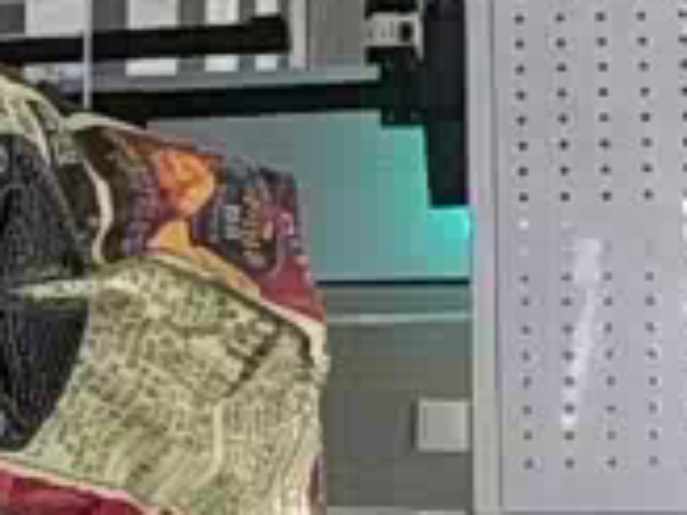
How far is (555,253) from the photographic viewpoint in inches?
21.58

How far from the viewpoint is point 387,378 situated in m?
2.238

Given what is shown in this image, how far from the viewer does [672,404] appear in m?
0.530

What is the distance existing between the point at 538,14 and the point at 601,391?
0.775 ft

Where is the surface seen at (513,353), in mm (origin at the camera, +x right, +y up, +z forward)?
(103, -58, 544)

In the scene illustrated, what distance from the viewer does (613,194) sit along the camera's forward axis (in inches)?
21.63

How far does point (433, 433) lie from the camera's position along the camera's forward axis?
220.1cm

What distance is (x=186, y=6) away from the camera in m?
4.108

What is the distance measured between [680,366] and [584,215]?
0.352 feet

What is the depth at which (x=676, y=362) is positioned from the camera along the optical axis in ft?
1.749

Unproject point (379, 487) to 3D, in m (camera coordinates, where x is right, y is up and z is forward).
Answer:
(0.089, -0.565, 2.214)

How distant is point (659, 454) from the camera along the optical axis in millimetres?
528

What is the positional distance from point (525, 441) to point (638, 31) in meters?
0.264

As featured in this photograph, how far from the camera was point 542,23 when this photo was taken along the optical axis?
56.6 centimetres

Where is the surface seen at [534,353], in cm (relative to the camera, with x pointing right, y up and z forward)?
(11.5, -5.8, 54.3)
